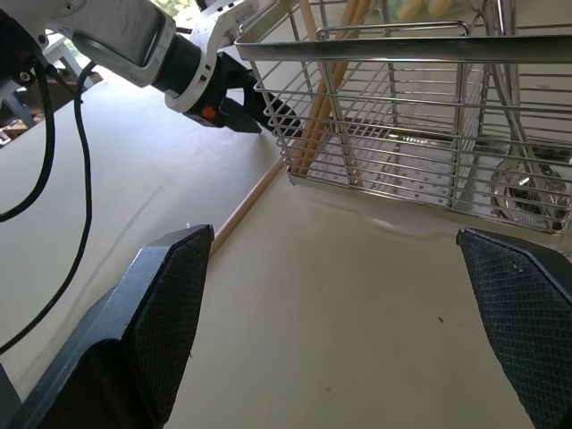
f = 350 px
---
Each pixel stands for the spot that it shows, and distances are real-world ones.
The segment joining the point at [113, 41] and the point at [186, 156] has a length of 6.9 in.
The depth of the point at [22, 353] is 12.0 in.
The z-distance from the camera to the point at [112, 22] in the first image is 10.7 in.
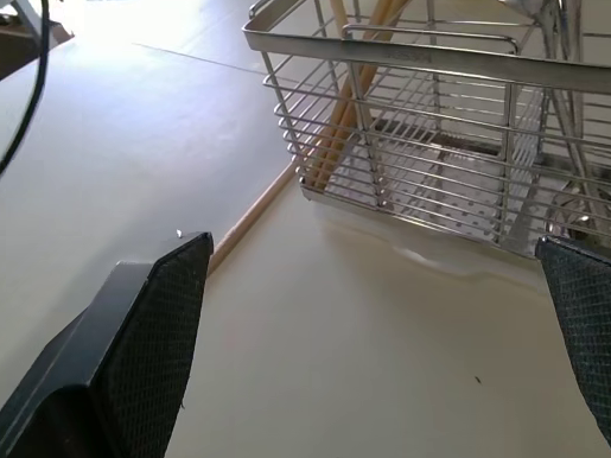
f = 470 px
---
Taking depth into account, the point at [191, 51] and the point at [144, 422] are 23.9 in apart.
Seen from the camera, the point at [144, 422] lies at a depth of 2.6 in.
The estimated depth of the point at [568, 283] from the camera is 3.6 in.
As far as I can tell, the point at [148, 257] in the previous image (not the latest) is 2.9 in from the camera.
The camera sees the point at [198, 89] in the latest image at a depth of 20.7 in.
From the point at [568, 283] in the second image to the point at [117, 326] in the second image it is 3.2 in.
